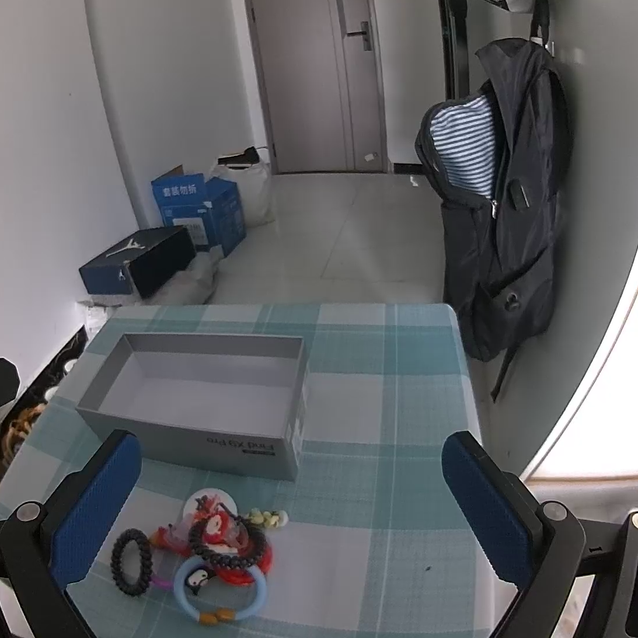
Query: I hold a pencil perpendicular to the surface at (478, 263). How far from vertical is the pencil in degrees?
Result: 78 deg
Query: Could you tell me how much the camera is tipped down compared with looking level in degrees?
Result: 39 deg
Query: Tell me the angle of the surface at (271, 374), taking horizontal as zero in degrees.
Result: 88 deg
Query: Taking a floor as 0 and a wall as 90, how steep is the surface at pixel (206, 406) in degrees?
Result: 1 deg
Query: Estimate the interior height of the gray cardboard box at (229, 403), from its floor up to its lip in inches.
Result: 2 in
